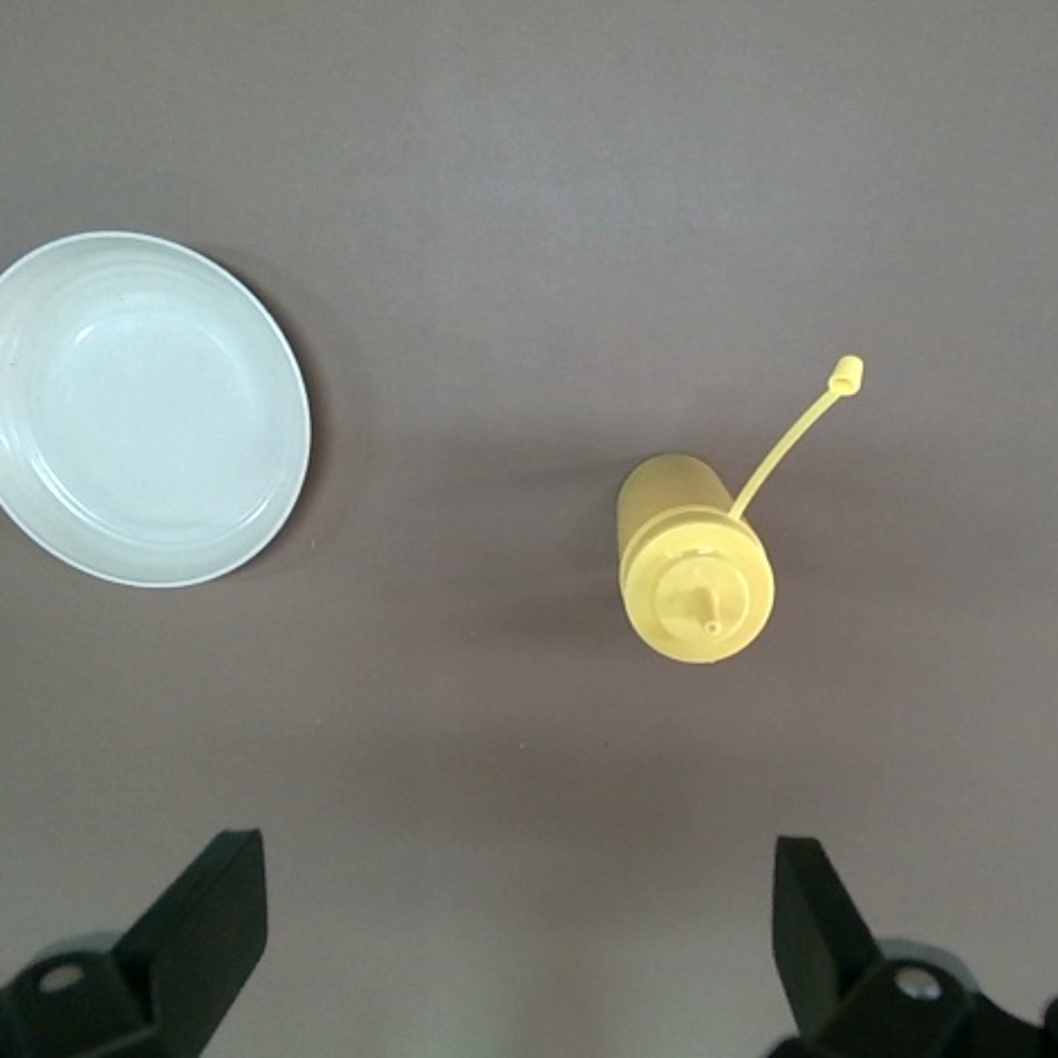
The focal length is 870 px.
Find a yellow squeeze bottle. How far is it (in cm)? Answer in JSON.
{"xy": [695, 572], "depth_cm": 35.1}
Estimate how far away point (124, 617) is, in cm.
54.1
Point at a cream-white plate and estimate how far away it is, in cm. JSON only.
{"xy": [137, 409], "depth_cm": 50.1}
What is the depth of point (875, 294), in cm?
47.9
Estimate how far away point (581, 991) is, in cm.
60.7
